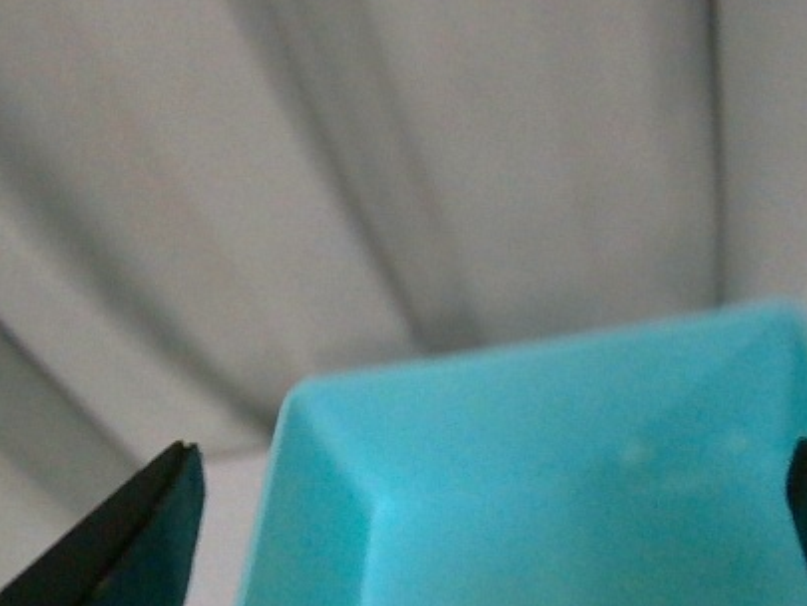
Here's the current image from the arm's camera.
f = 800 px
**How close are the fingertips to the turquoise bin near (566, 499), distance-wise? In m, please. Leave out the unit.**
0.318

